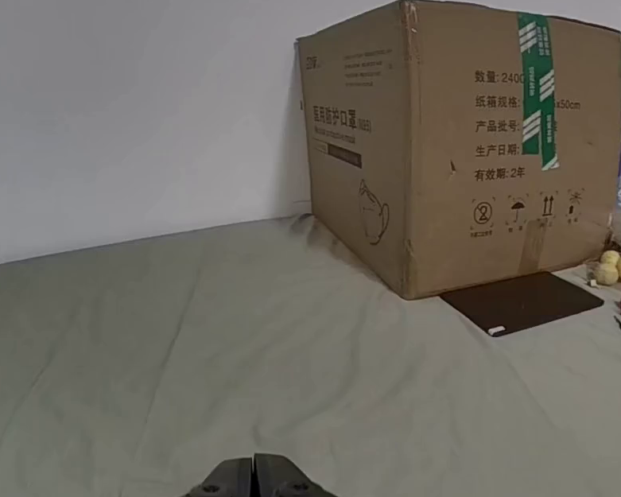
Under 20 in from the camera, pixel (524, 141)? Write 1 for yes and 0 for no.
0
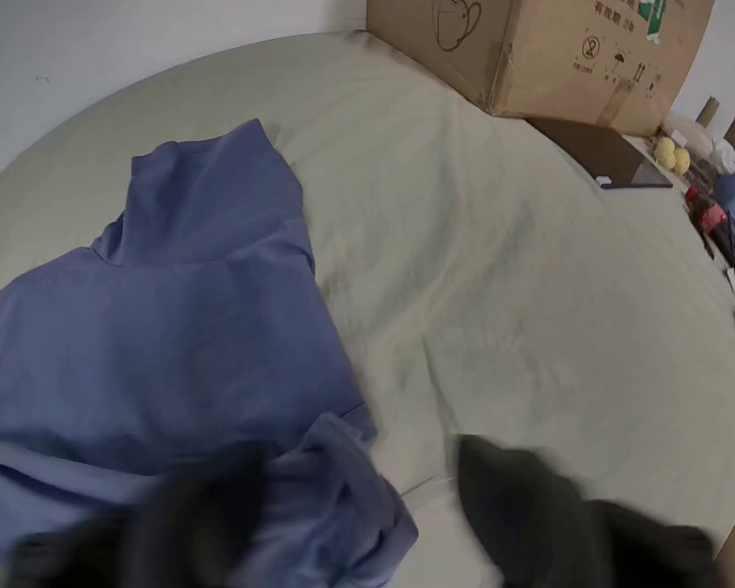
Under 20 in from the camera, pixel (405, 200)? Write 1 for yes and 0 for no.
1
